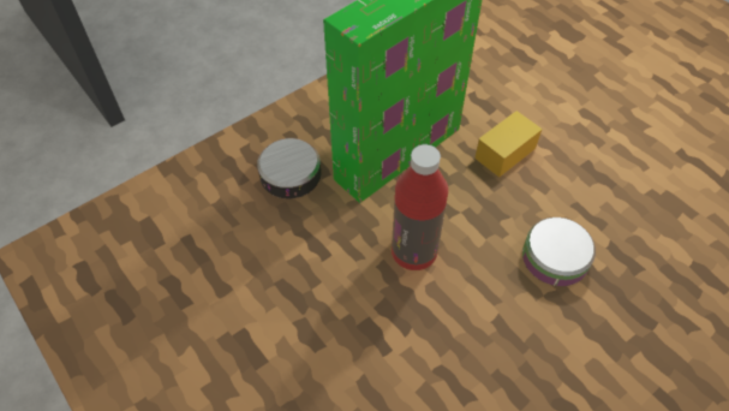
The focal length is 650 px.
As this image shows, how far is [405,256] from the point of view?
0.794m

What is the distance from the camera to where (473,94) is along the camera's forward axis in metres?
0.994

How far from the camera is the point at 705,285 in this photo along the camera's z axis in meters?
0.803

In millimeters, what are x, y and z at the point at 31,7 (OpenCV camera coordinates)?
(-992, -589, 1929)

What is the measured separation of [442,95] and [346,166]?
0.157 metres

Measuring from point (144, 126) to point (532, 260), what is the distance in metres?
1.408

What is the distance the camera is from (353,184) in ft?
2.801

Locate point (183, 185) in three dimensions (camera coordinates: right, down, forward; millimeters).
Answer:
(-251, -28, 893)

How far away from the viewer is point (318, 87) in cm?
100.3

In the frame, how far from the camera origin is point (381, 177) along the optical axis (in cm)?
86.9

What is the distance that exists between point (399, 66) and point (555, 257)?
0.979ft

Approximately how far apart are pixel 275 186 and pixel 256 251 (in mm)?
90

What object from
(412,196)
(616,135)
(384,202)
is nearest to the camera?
(412,196)

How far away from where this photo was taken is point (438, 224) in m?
0.745

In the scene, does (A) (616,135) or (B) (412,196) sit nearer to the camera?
(B) (412,196)

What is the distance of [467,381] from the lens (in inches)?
28.83
